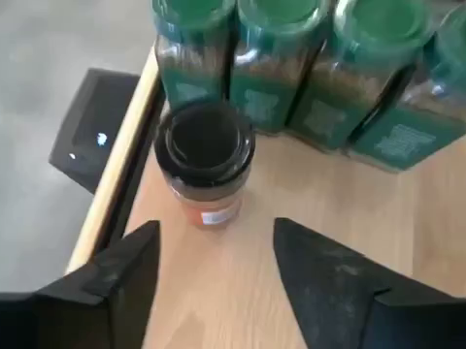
(1) which way sideways does the green-lidded spice jar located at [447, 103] need to go in the picture to line up with the gripper?
Solution: left
(2) Left or right: which way does the green-lidded spice jar travel to reach the green lid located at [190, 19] in this shot?
Solution: left
(3) Toward the green-lidded spice jar in the image: is the green lid moved up or down?
Solution: down
